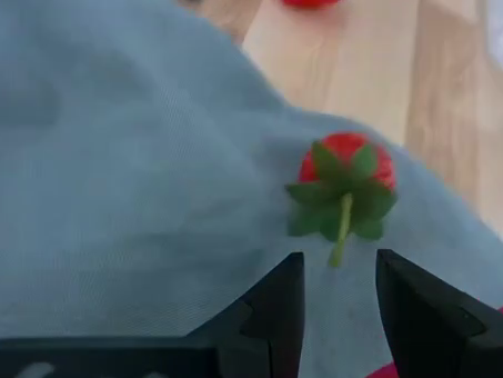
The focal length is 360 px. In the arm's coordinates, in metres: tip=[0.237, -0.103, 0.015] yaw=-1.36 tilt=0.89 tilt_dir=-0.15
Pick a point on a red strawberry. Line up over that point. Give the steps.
Red strawberry: pixel (348, 178)
Where the gripper would land: (320, 277)
Error right in the image ≈ 0.001 m
Error up in the image ≈ 0.028 m
Image right, in the arm's axes = (cos(yaw), sin(yaw)) = (cos(-1.36), sin(-1.36)) = (0.209, -0.978)
Image up, in the arm's axes = (-sin(yaw), cos(yaw)) = (0.978, 0.209)
Move = error right · image right + error up · image up = 0.001 · (0.209, -0.978) + 0.028 · (0.978, 0.209) = (0.028, 0.005) m
Goal = tip + move = (0.237, -0.103) + (0.028, 0.005) = (0.265, -0.098) m
Length of the move = √(0.028² + 0.005²) = 0.028 m
Already lined up (within 0.02 m)? 0.028 ≥ 0.02, so no
